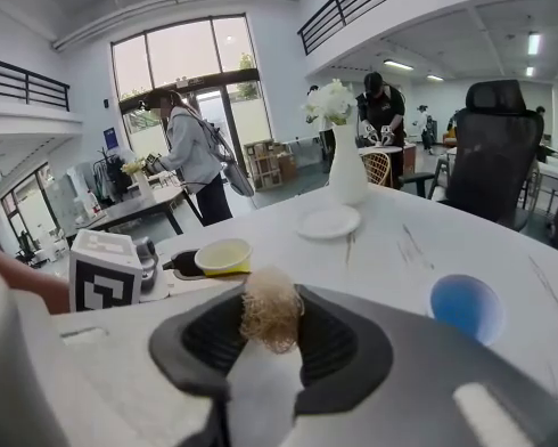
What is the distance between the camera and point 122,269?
12.0 centimetres

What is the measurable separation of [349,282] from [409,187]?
2827mm

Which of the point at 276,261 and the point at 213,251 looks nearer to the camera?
the point at 213,251

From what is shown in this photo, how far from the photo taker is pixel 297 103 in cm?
358.9

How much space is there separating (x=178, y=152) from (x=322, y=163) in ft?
12.366

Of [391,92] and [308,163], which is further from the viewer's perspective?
[308,163]

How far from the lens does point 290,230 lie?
1.251 feet

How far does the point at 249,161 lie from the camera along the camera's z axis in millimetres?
2918

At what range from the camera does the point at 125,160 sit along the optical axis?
269.6 centimetres

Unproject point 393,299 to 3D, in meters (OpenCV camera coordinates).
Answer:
(0.146, 0.101, 0.194)

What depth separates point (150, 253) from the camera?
0.568 feet

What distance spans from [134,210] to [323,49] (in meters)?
4.315

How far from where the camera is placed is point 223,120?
3471 millimetres

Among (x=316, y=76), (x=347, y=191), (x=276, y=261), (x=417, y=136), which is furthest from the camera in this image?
(x=417, y=136)

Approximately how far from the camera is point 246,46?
279.7cm

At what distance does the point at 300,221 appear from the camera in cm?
39.6

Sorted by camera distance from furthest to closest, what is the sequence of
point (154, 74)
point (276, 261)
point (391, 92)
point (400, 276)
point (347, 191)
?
point (154, 74) > point (391, 92) > point (347, 191) > point (276, 261) > point (400, 276)

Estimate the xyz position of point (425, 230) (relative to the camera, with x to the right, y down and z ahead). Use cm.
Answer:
(28.0, 2.2, 27.4)

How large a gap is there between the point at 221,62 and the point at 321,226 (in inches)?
183.62

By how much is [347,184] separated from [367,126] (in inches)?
65.37

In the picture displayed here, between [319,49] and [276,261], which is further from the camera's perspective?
[319,49]

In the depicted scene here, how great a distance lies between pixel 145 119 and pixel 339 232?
465.5cm

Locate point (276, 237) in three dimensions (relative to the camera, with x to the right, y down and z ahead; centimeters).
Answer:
(-0.6, 3.1, 37.2)
